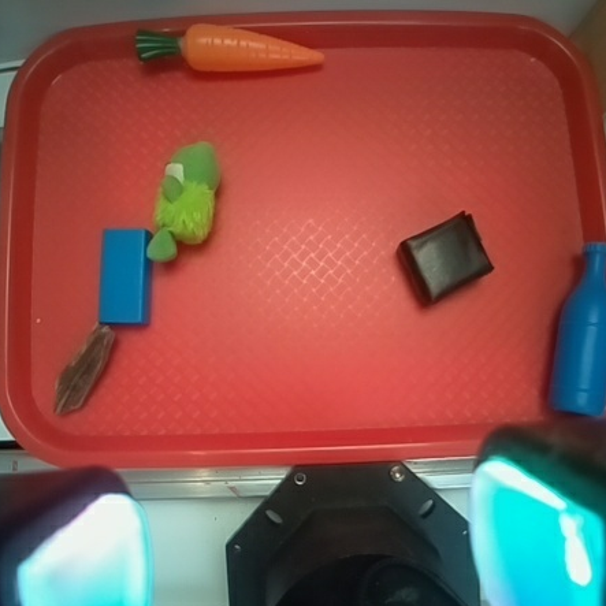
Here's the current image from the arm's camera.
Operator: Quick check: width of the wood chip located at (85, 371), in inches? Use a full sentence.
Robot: The estimated width of the wood chip located at (85, 371) is 0.9in.
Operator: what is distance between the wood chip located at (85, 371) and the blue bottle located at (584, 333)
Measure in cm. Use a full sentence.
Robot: The distance of the wood chip located at (85, 371) from the blue bottle located at (584, 333) is about 31.8cm.
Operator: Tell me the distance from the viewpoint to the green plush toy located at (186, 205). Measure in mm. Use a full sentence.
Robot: The camera is separated from the green plush toy located at (186, 205) by 265mm.
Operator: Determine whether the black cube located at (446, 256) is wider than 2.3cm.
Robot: Yes
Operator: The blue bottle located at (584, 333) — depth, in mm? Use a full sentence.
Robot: Relative to the camera, the blue bottle located at (584, 333) sits at a depth of 279mm.
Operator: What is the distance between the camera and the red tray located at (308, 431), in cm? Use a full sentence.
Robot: The camera is separated from the red tray located at (308, 431) by 29.4cm.
